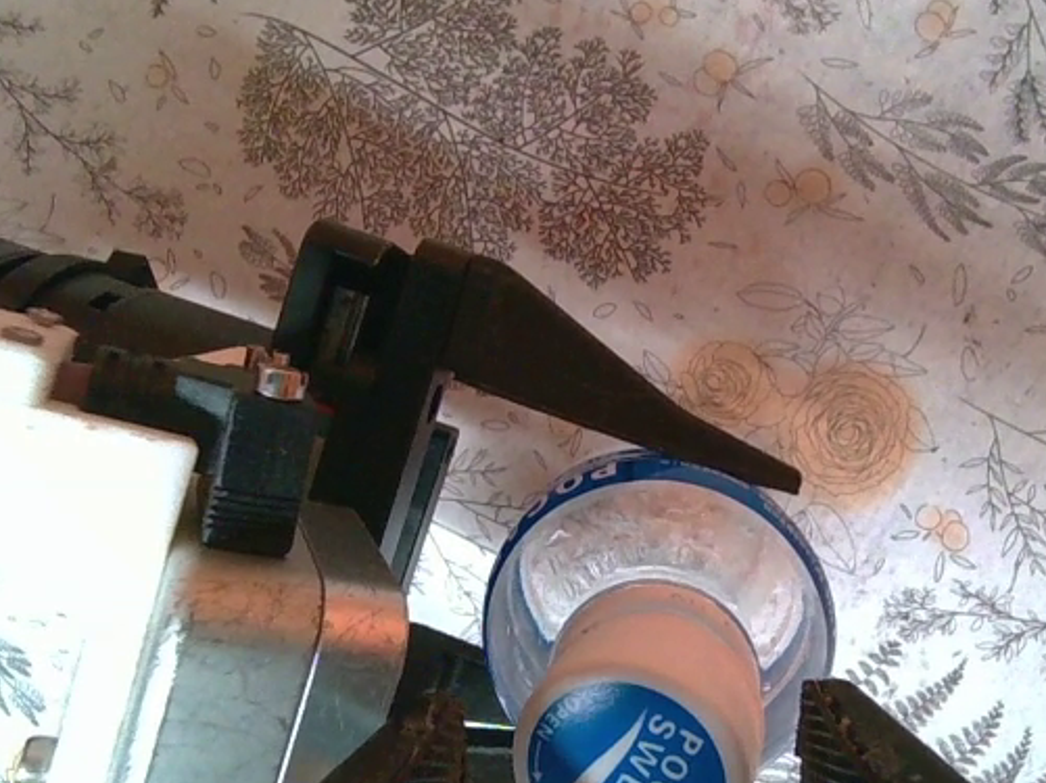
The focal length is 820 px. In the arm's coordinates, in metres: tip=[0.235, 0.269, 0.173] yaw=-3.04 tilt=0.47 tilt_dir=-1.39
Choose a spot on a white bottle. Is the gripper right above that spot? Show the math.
White bottle: at (658, 608)
Where the gripper would land: (634, 721)
Gap right in the picture ≈ 0.003 m
Gap up in the picture ≈ 0.011 m
Picture right, in the arm's axes = (cos(yaw), sin(yaw)) = (cos(-3.04), sin(-3.04)) = (-0.995, -0.101)
Picture up, in the arm's axes = (-sin(yaw), cos(yaw)) = (0.101, -0.995)
Move = gap right × picture right + gap up × picture up = 0.003 × (-0.995, -0.101) + 0.011 × (0.101, -0.995) = (-0.002, -0.011) m
Target = tip + move = (0.235, 0.269) + (-0.002, -0.011) = (0.233, 0.258) m
Distance to move = √((-0.002)² + (-0.011)²) = 0.011 m
Lined up (within 0.02 m)? 0.011 < 0.02, so yes
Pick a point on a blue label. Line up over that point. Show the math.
Blue label: at (625, 769)
Where the gripper would land: (634, 721)
Gap right in the picture ≈ -0.001 m
Gap up in the picture ≈ -0.006 m
Picture right, in the arm's axes = (cos(yaw), sin(yaw)) = (cos(-3.04), sin(-3.04)) = (-0.995, -0.101)
Picture up, in the arm's axes = (-sin(yaw), cos(yaw)) = (0.101, -0.995)
Move = gap right × picture right + gap up × picture up = -0.001 × (-0.995, -0.101) + (-0.006) × (0.101, -0.995) = (0.000, 0.006) m
Target = tip + move = (0.235, 0.269) + (0.000, 0.006) = (0.235, 0.275) m
Distance to move = √(0.000² + 0.006²) = 0.006 m
Lined up already (within 0.02 m)? 0.006 < 0.02, so yes
